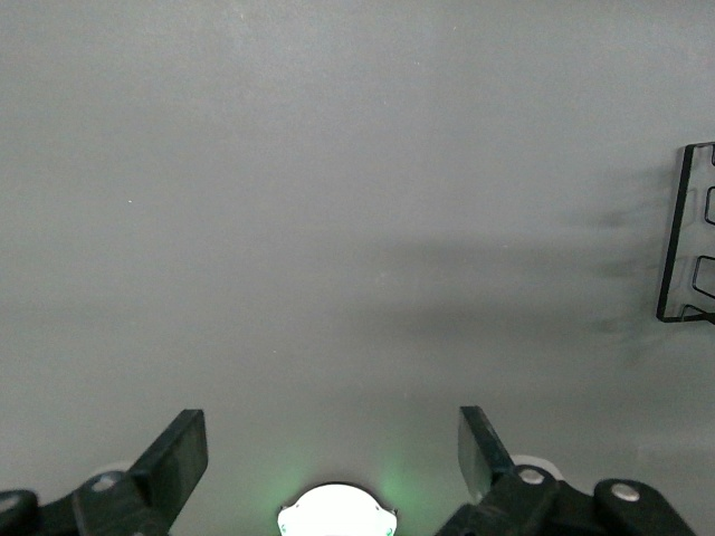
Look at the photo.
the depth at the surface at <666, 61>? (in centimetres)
About 47.2cm.

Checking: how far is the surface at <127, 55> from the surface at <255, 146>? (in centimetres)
Best guess: 16.6cm.

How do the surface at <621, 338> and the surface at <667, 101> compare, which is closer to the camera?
the surface at <667, 101>

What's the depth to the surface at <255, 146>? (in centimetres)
Depth: 50.5cm.

